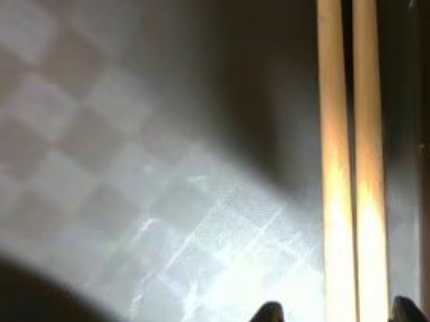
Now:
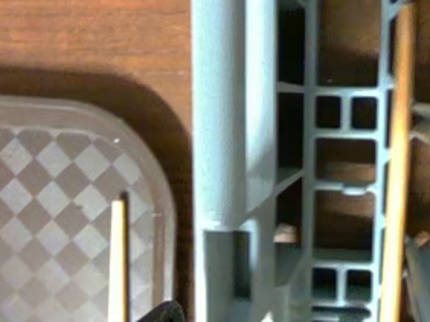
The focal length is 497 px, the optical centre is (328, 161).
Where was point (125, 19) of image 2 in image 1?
out of view
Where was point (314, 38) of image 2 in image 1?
out of view
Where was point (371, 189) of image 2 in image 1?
out of view
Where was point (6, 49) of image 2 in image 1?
out of view
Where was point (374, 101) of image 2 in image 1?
out of view
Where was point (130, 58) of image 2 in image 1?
out of view
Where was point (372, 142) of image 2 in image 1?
out of view
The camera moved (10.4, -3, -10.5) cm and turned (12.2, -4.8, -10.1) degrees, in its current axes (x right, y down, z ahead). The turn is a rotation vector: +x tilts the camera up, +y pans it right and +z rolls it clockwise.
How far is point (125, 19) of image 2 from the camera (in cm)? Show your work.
Match in image 1: out of view, so can't triangulate
Depth ≈ 20.6 cm
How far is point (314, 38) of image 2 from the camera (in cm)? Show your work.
Match in image 1: out of view, so can't triangulate
Depth ≈ 18.5 cm
